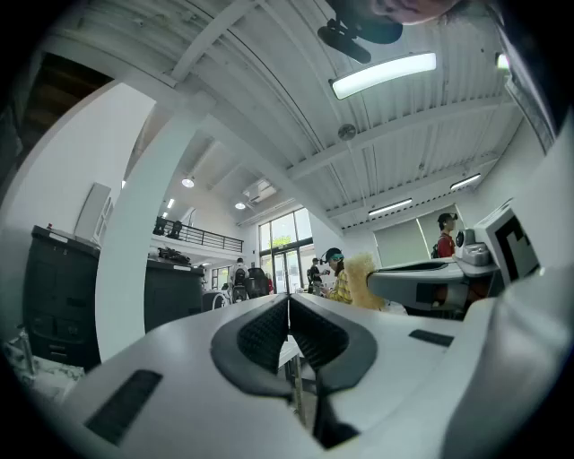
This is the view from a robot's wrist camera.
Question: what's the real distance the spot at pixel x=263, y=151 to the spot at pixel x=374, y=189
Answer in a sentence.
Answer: Measured point to point, the spot at pixel x=263, y=151 and the spot at pixel x=374, y=189 are 2.7 m apart.

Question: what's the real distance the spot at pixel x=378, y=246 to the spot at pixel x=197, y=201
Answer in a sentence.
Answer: Measured point to point, the spot at pixel x=378, y=246 and the spot at pixel x=197, y=201 are 7.7 m apart.

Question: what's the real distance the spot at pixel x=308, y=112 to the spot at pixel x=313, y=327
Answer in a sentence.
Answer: Measured point to point, the spot at pixel x=308, y=112 and the spot at pixel x=313, y=327 are 1.9 m apart.

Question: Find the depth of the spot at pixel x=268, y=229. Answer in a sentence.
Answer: From the viewpoint of this photo, the spot at pixel x=268, y=229 is 7.2 m away.

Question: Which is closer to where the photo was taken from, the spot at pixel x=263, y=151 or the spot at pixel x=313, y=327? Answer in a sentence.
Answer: From the camera's viewpoint, the closer of the spot at pixel x=263, y=151 and the spot at pixel x=313, y=327 is the spot at pixel x=313, y=327.

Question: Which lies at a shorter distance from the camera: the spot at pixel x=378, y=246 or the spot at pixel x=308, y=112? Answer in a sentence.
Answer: Of the spot at pixel x=378, y=246 and the spot at pixel x=308, y=112, the one in front from the camera's view is the spot at pixel x=308, y=112.

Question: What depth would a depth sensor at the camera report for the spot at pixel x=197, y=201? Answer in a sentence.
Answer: The distance between the lens and the spot at pixel x=197, y=201 is 5.4 m.

